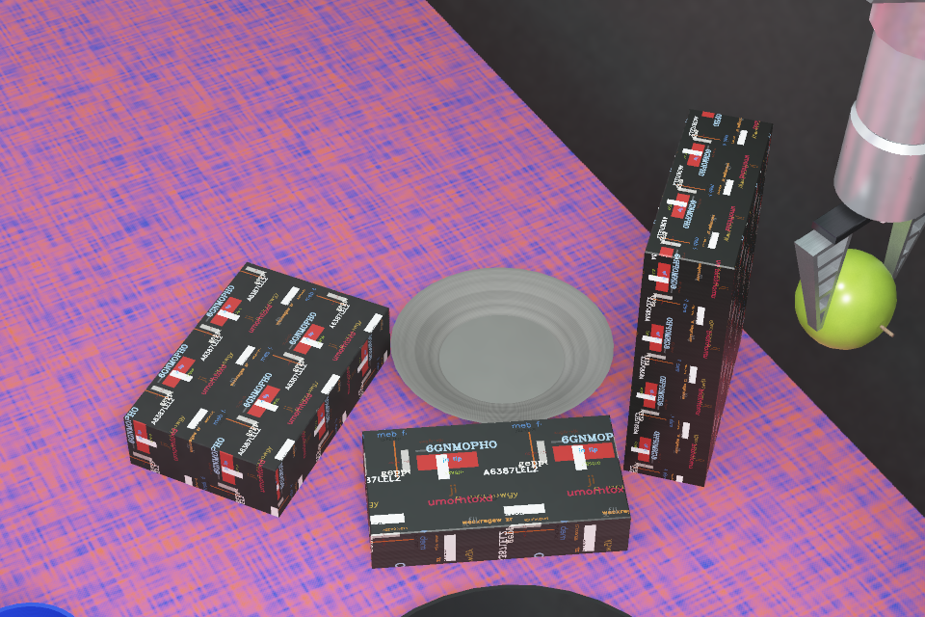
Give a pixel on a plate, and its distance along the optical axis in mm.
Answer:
(502,345), 1508 mm

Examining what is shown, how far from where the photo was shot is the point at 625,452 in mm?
1408

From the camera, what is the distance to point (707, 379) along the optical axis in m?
1.337

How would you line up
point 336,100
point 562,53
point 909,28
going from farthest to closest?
point 562,53 → point 336,100 → point 909,28

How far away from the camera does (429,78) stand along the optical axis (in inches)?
69.11

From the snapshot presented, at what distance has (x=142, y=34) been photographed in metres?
1.799

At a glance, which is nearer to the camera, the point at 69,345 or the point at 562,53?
the point at 69,345

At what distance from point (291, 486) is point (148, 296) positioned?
0.242m

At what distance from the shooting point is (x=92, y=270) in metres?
1.570

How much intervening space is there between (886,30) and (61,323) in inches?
28.40

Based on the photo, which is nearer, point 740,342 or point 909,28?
point 909,28

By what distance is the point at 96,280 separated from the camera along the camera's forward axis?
156.2 centimetres

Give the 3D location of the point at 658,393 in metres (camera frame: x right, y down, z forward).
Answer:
(0.135, 0.059, 1.360)

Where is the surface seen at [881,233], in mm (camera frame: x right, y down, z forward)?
(323, -58, 1525)

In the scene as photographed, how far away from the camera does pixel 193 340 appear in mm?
1443

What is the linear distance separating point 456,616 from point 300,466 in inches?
7.06

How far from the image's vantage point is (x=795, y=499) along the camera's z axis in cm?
140.4

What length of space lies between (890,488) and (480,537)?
0.994ft
